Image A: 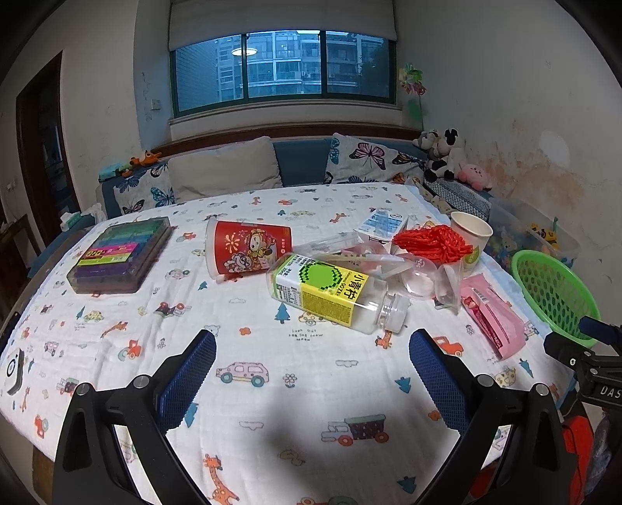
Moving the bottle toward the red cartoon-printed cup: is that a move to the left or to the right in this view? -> left
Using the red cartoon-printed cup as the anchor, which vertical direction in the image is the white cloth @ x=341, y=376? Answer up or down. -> down
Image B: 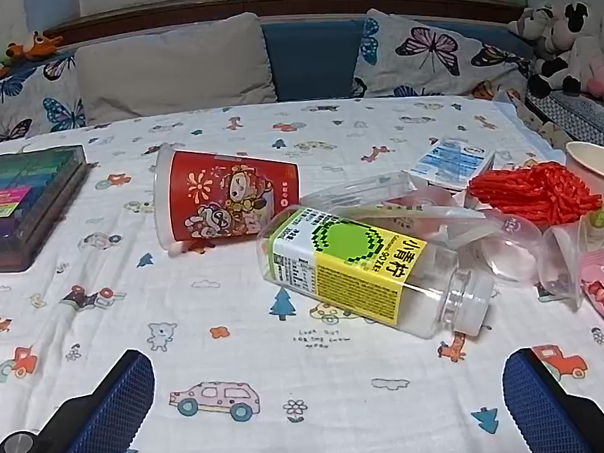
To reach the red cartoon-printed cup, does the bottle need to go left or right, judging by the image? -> left
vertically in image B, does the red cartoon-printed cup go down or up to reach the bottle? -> down
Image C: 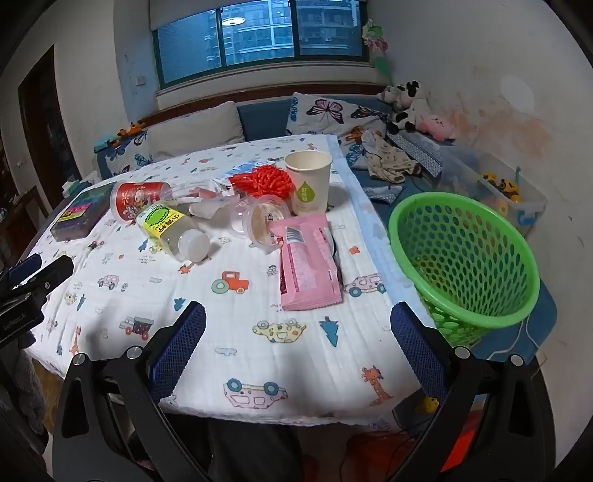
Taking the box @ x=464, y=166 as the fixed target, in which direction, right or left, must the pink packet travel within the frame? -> right
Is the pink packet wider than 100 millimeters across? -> no
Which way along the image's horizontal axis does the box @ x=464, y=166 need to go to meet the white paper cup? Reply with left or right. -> left
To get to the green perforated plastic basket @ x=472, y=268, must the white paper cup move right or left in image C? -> right
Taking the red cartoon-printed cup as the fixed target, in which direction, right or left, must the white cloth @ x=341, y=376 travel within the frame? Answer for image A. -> left
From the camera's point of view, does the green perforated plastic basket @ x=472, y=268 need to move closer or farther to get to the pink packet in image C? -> closer
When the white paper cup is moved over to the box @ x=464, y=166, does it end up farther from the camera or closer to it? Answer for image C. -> farther
